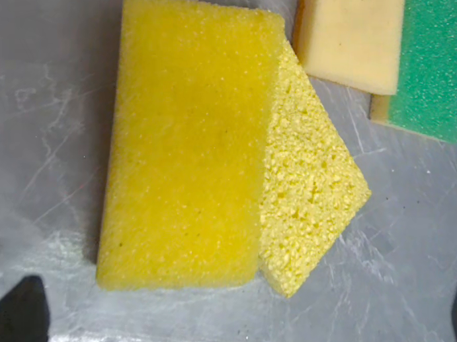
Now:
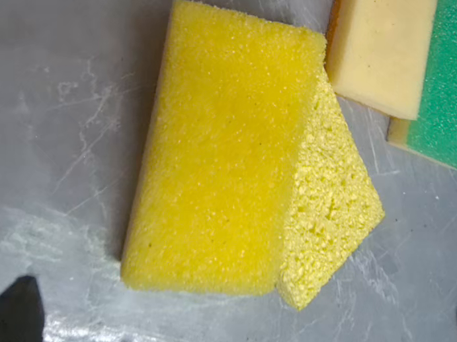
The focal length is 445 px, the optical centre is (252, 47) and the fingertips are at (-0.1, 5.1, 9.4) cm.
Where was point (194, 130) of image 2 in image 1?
[155, 123]
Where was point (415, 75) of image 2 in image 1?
[390, 49]
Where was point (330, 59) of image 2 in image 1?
[299, 41]
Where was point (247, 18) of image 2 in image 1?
[198, 5]
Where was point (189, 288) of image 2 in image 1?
[166, 284]
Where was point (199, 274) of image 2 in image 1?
[175, 269]
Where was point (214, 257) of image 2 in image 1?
[189, 251]
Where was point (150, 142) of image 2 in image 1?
[112, 140]
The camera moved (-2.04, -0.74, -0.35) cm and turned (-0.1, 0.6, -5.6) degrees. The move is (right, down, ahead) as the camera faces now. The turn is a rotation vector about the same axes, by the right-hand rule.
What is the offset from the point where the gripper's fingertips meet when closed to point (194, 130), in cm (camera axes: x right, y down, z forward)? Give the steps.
In image 1: (155, 123)
Lens distortion: small
Without the rotation = (155, 123) rotated by (0.1, -0.6, 5.6) degrees = (143, 112)
Disparity in x = 143 − 194 = -51 px
Pixels from centre = 143 − 252 = -109 px
Depth = (focal length × move right − pixels from centre × move ahead) / disparity = (445 × (-2.04) − (-109) × (-0.35)) / (-51) = (-907.8 − 38.15) / (-51) = -945.95 / (-51) = 18.5 cm
Right of the camera ≈ -2.4 cm
Down from the camera ≈ 3.2 cm
From the fingertips = (right, down, depth) − fingertips = (-2.4, 3.2, 18.5) − (-0.1, 5.1, 9.4) = (-2.3, -1.9, 9.1) cm
Would closing now pinch that exact spot? no
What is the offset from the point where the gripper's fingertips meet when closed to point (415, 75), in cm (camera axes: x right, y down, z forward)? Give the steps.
In image 1: (390, 49)
Lens distortion: small
Without the rotation = (390, 49) rotated by (0.1, -0.6, 5.6) degrees = (384, 61)
Disparity in x = 384 − 415 = -31 px
Pixels from centre = 384 − 252 = 132 px
Depth = (focal length × move right − pixels from centre × move ahead) / disparity = (445 × (-2.04) − 132 × (-0.35)) / (-31) = (-907.8 − (-46.2)) / (-31) = -861.6 / (-31) = 27.8 cm
Right of the camera ≈ 10.2 cm
Down from the camera ≈ 1.6 cm
From the fingertips = (right, down, depth) − fingertips = (10.2, 1.6, 27.8) − (-0.1, 5.1, 9.4) = (10.3, -3.5, 18.4) cm
Would closing now pinch that exact spot? no
